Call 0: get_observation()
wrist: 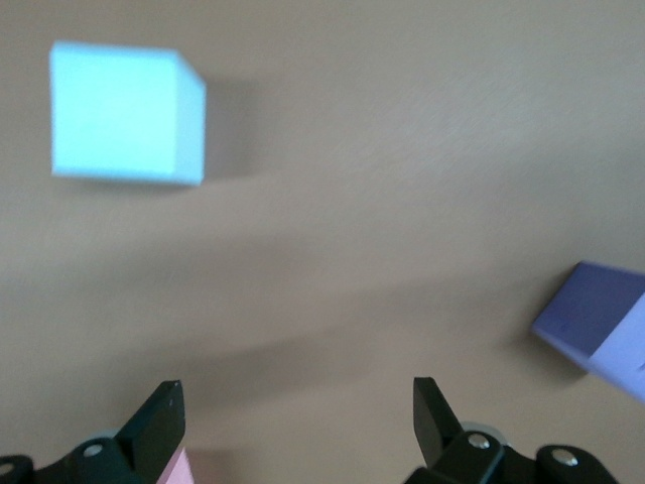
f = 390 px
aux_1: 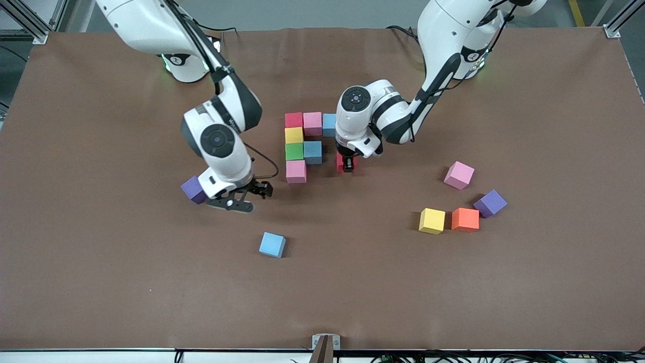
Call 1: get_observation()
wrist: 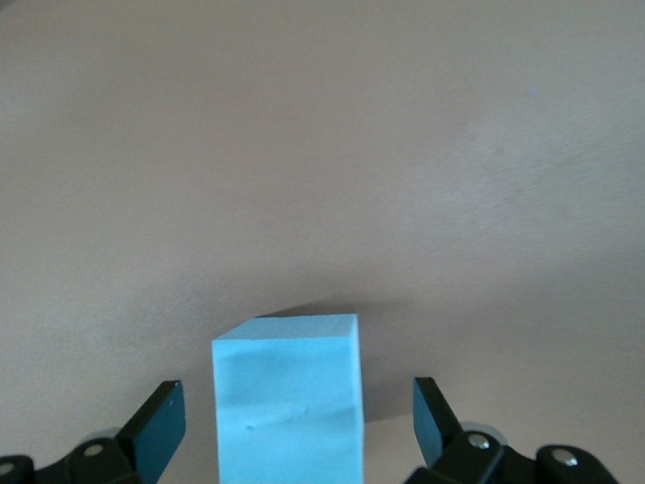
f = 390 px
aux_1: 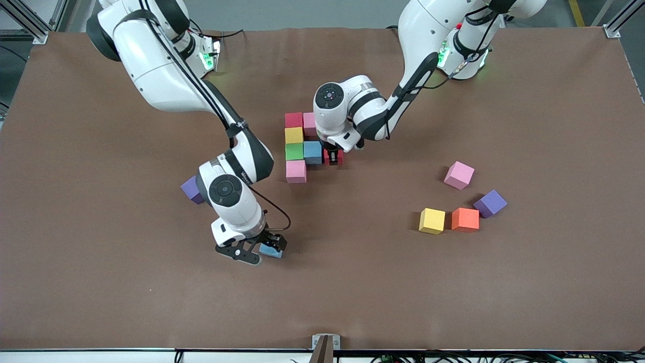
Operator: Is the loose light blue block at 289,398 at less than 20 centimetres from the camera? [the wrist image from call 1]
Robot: Yes
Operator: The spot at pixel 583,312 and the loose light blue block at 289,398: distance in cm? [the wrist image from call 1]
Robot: 16 centimetres
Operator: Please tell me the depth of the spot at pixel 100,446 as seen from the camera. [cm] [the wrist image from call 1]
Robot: 10 centimetres
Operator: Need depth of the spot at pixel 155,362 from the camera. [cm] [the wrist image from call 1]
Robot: 23 centimetres
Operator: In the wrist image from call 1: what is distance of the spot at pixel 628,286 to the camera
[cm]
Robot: 20 centimetres
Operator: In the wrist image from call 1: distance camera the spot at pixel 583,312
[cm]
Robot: 20 centimetres
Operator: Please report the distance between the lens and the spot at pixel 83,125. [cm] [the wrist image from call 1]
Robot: 23 centimetres
